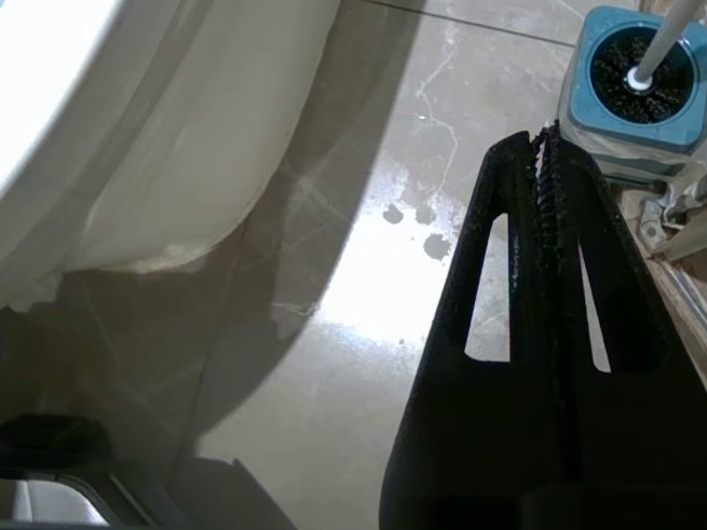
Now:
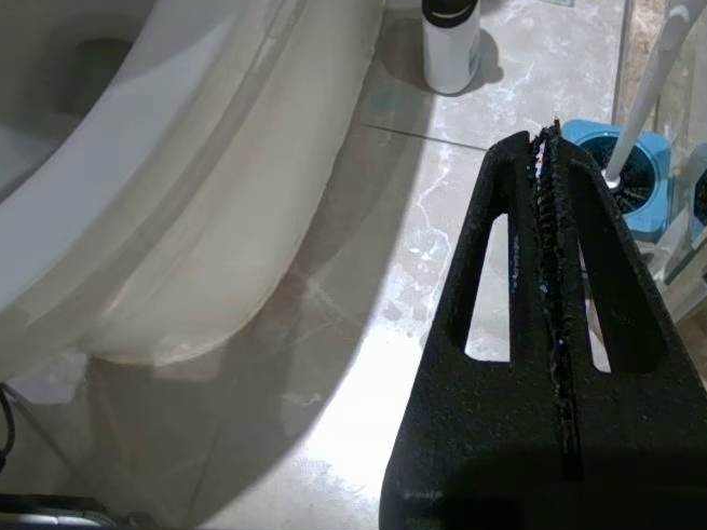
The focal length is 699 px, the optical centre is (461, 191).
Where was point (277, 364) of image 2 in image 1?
[272, 270]
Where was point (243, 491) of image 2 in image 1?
[243, 400]
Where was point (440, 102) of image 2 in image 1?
out of view
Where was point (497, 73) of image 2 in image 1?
out of view
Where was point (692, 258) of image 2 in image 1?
out of view
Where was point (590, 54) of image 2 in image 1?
out of view
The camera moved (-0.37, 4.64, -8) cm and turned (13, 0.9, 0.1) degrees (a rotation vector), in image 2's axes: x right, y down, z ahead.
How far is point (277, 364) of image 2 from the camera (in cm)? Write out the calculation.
Same point in image 1: (272, 270)
Lens distortion: small
Without the rotation = (272, 270) rotated by (-13, -0.9, -0.1) degrees = (250, 439)
Shift in y = 439 − 364 = 75 px
Pixels from centre = 439 − 191 = 248 px
Depth = (focal length × move down − pixels from centre × move ahead) ÷ shift = (699 × 4.64 − 248 × (-8)) ÷ 75 = (3243.36 − (-1984)) ÷ 75 = 5227.36 ÷ 75 = 69.7 cm
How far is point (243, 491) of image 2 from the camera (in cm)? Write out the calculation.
Same point in image 1: (243, 400)
Lens distortion: small
Without the rotation = (243, 400) rotated by (-13, -0.9, -0.1) degrees = (208, 591)
Shift in y = 591 − 491 = 100 px
Pixels from centre = 591 − 191 = 400 px
Depth = (focal length × move down − pixels from centre × move ahead) ÷ shift = (699 × 4.64 − 400 × (-8)) ÷ 100 = (3243.36 − (-3200)) ÷ 100 = 6443.36 ÷ 100 = 64.4 cm
